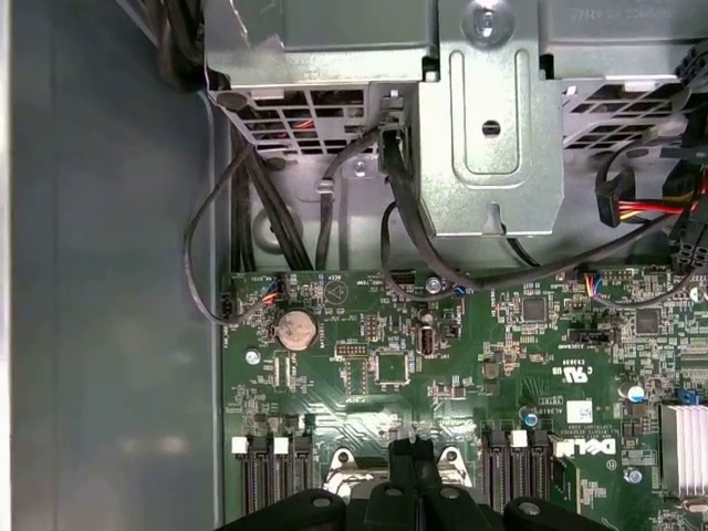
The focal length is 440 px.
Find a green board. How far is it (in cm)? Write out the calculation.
Location: (505, 351)
Opposite edges: (224, 393), (662, 403)
Size in pixels = sqrt((662 - 224)^2 + (403 - 393)^2) = 438 px
Physical size ≈ 22.6 cm
Distance = focal length * physical size / size in pixels = 440 * 22.6 / 438 = 22.7 cm
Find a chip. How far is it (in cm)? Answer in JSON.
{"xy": [534, 304], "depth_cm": 22.4}
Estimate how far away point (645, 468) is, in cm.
22.2
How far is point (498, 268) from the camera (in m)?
0.226
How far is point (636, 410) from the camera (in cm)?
21.9
